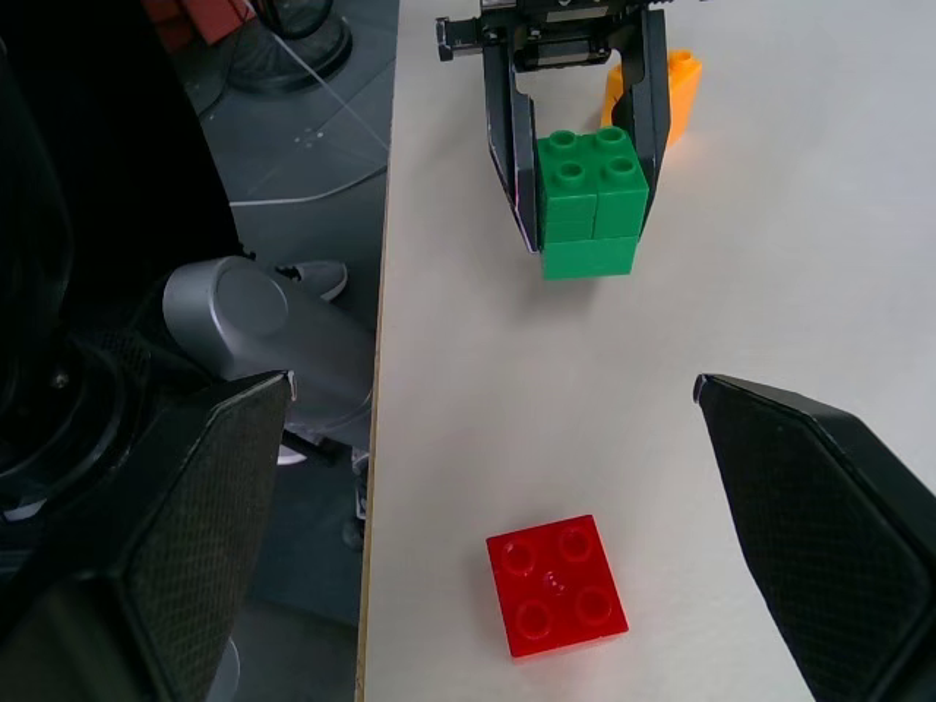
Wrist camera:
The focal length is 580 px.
width across the red cube near (553, 581): 1.2 in
foreground pick, the green cube near (593, 256) vs the red cube near (553, 581): The red cube
the green cube near (593, 256) overall length: 1.2 in
Euclidean distance the green cube near (593, 256) to the red cube near (553, 581): 4.2 in
